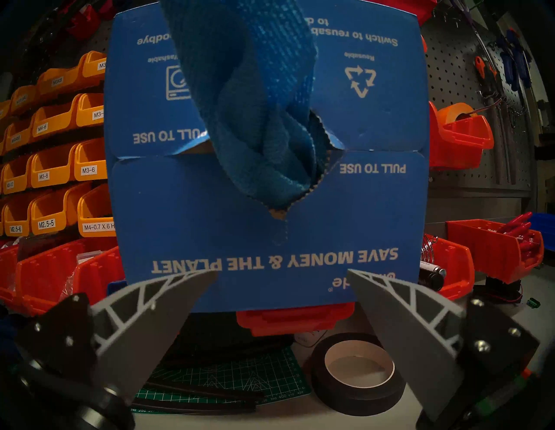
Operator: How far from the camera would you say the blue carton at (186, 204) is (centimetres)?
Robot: 10.6 cm
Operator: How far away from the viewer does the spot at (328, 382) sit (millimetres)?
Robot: 196 mm
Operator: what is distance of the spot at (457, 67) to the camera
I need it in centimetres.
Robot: 36.2 cm
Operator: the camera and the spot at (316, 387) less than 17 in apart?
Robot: yes
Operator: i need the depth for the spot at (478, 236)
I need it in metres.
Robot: 0.286 m
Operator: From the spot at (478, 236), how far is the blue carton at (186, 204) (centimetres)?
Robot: 41.2 cm
